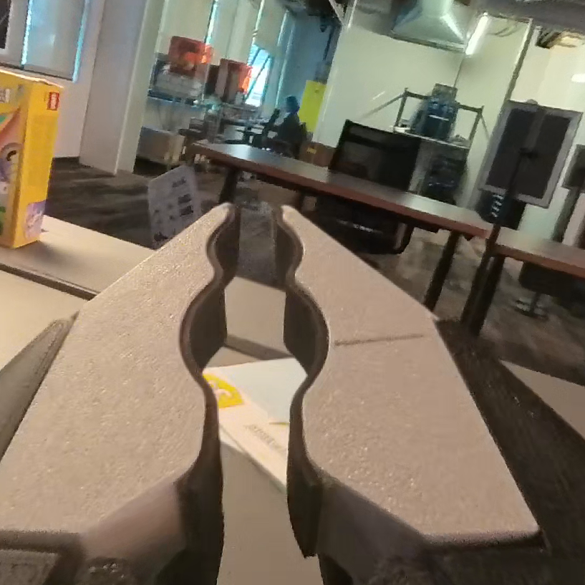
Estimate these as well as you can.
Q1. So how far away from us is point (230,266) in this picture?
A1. about 12.9 centimeters

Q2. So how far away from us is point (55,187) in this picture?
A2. about 415.4 centimeters

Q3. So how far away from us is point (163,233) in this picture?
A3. about 252.2 centimeters

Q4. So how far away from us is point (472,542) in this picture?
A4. about 6.7 centimeters

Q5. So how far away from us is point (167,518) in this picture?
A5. about 7.0 centimeters

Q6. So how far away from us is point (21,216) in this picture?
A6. about 47.4 centimeters

